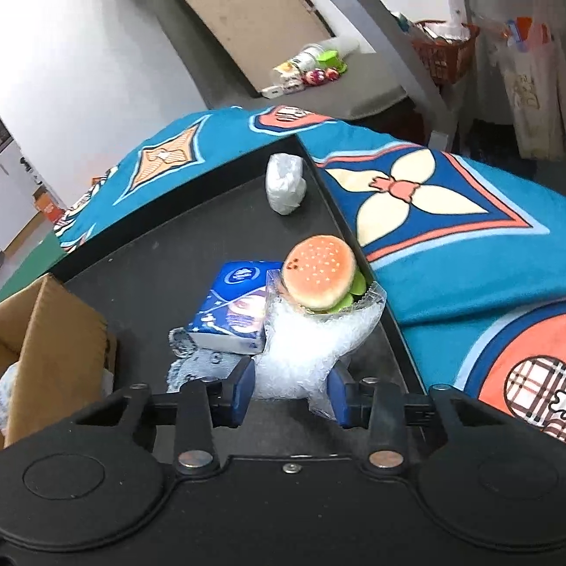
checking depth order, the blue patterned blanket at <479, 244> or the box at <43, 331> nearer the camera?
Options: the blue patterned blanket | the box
the box
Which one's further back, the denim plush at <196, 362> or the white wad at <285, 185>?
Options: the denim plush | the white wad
the white wad
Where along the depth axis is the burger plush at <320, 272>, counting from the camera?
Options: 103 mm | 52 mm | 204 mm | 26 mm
204 mm
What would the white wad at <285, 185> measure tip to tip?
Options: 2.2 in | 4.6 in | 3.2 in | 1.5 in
2.2 in
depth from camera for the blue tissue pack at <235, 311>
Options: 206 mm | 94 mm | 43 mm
206 mm
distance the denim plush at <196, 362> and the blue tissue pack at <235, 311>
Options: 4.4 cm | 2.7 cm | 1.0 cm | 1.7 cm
4.4 cm
